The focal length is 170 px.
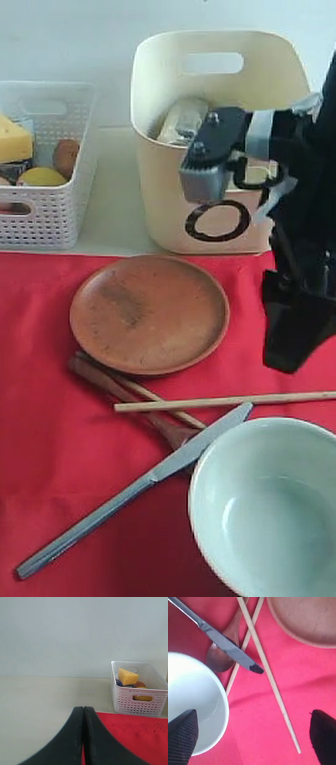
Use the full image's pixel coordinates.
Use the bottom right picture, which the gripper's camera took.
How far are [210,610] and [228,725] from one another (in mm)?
164

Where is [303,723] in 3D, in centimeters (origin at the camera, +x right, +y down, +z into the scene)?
(7.0, 5.8, 23.8)

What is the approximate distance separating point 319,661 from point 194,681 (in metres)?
0.166

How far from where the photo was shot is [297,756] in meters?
0.251

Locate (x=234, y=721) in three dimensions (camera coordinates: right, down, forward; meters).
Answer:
(-0.025, 0.059, 0.255)

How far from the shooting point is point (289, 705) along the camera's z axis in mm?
235

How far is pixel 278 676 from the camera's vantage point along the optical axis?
0.753 ft

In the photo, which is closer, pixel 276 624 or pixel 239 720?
pixel 276 624

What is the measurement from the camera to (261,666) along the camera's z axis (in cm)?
23.0

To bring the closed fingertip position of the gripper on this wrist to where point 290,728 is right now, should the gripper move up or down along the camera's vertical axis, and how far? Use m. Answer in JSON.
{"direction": "down", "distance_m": 0.038}

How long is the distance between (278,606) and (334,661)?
9.5 cm

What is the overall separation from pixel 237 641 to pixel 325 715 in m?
0.156

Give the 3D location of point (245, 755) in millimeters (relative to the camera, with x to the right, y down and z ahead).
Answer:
(-10, 112, 265)

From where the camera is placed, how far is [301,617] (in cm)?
21.0

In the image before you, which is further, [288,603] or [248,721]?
[248,721]

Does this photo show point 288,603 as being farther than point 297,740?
No

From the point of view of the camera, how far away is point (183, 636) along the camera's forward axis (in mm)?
239

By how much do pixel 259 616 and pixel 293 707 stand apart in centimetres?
12.8

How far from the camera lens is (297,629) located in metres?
0.210

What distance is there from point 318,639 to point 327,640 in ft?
0.033

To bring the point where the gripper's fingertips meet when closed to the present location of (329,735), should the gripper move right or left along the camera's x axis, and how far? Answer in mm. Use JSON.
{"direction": "right", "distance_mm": 41}

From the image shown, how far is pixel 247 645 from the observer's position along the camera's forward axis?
22.8 cm

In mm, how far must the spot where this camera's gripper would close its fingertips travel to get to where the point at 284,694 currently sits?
120

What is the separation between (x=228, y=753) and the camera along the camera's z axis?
10.62 inches

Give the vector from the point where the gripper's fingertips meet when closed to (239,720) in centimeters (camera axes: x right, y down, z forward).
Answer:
(-1.8, 3.0, 13.2)
